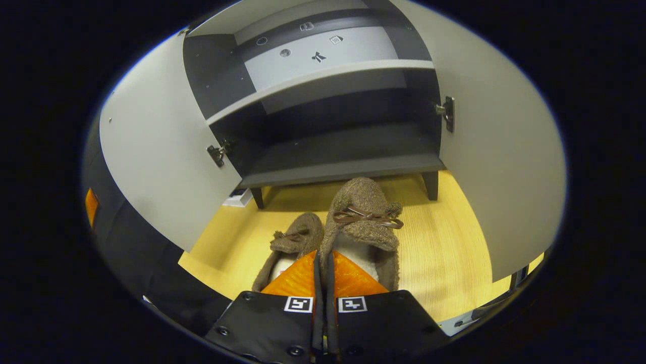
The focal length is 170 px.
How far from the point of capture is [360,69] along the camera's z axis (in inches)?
6.32

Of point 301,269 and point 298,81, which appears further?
point 298,81

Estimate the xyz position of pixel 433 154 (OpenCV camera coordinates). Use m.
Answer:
(0.213, -0.070, 0.258)

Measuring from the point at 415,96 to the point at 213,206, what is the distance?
0.547m

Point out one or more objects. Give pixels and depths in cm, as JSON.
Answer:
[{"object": "open shoe cabinet", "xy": [343, 151], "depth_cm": 35.4}, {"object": "floor", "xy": [444, 237], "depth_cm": 23.4}]

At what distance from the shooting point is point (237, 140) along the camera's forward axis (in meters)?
0.364

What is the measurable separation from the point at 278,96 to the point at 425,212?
0.556 metres

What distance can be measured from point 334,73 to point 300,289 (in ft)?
0.864

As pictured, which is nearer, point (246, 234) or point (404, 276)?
point (404, 276)

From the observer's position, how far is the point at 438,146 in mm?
242

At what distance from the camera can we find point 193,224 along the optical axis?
23.3cm

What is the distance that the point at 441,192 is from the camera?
0.324 meters

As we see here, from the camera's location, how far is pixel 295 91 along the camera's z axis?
42.0cm

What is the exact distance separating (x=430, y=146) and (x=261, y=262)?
461mm

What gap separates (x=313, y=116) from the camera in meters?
0.472

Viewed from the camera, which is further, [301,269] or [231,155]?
[231,155]

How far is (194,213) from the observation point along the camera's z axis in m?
0.241

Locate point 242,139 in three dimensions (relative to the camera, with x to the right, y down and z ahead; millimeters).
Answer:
(-223, -144, 381)
